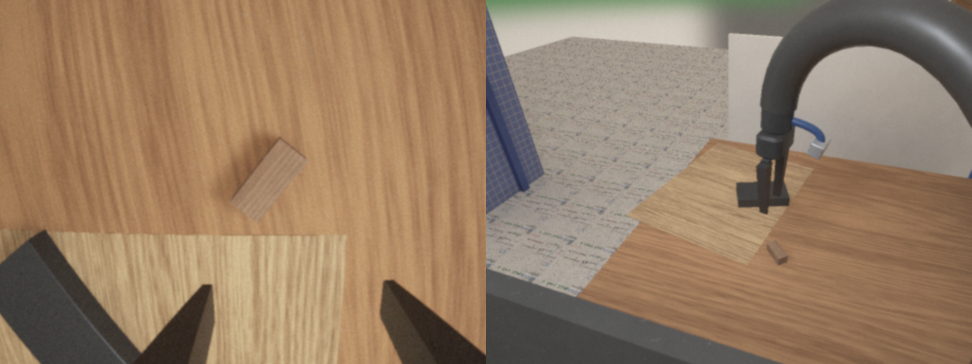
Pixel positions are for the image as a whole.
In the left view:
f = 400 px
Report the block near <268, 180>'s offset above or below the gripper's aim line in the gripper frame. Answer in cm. 2.0 up
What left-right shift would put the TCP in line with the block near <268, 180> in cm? 1.1 to the left
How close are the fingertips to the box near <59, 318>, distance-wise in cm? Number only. 22.4
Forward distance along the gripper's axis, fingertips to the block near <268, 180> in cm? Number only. 12.1
